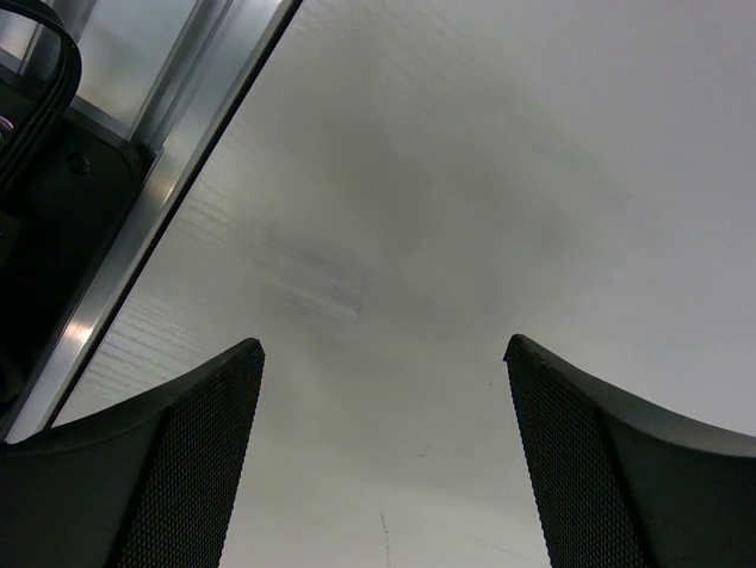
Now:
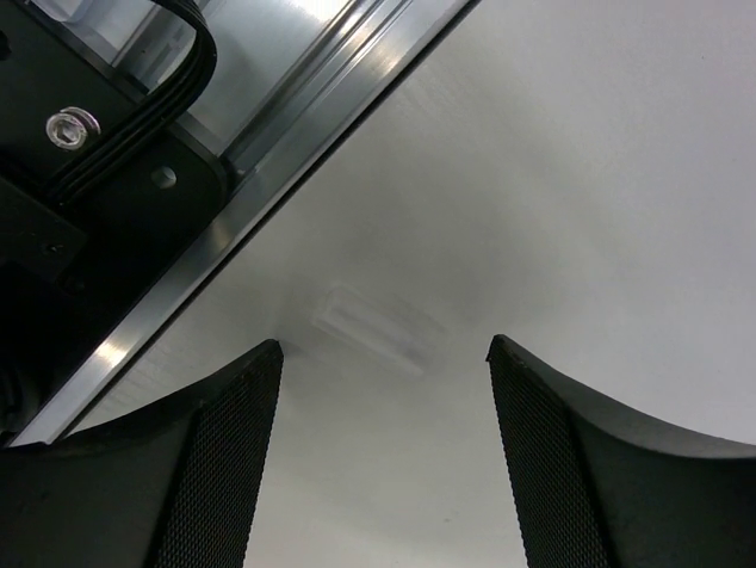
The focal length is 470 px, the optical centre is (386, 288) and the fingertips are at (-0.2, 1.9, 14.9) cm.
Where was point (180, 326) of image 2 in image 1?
[134, 298]
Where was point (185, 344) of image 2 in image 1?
[143, 313]
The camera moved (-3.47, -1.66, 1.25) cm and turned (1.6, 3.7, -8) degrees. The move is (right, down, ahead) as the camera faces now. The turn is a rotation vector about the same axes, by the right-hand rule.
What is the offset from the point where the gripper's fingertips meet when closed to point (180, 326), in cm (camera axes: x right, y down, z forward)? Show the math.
Match in image 1: (134, 298)
Lens distortion: small
Corrected for the turn = (134, 298) rotated by (-1.6, -3.7, 8) degrees = (94, 273)
Parallax in x = 94 - 180 = -86 px
Pixels from centre = 94 - 386 = -292 px
Depth = (focal length × move right - pixels from centre × move ahead) / parallax = (470 × (-3.47) - (-292) × 1.25) / (-86) = (-1630.9 - (-365)) / (-86) = -1265.9 / (-86) = 14.7 cm
Right of the camera = (x - centre x) × depth / focal length = (180 - 386) × 14.7 / 470 = -6.4 cm
Down from the camera = (y - centre y) × depth / focal length = (326 - 288) × 14.7 / 470 = 1.2 cm
From the fingertips = (right, down, depth) - fingertips = (-6.4, 1.2, 14.7) - (-0.2, 1.9, 14.9) = (-6.2, -0.7, -0.2) cm
Between the fingers? no
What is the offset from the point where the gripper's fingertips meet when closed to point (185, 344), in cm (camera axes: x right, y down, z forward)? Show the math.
Match in image 1: (143, 313)
Lens distortion: small
Corrected for the turn = (143, 313) rotated by (-1.6, -3.7, 8) degrees = (101, 290)
Parallax in x = 101 - 185 = -84 px
Pixels from centre = 101 - 386 = -285 px
Depth = (focal length × move right - pixels from centre × move ahead) / parallax = (470 × (-3.47) - (-285) × 1.25) / (-84) = (-1630.9 - (-356.25)) / (-84) = -1274.65 / (-84) = 15.2 cm
Right of the camera = (x - centre x) × depth / focal length = (185 - 386) × 15.2 / 470 = -6.5 cm
Down from the camera = (y - centre y) × depth / focal length = (344 - 288) × 15.2 / 470 = 1.8 cm
From the fingertips = (right, down, depth) - fingertips = (-6.5, 1.8, 15.2) - (-0.2, 1.9, 14.9) = (-6.3, -0.1, 0.3) cm
Between the fingers? no
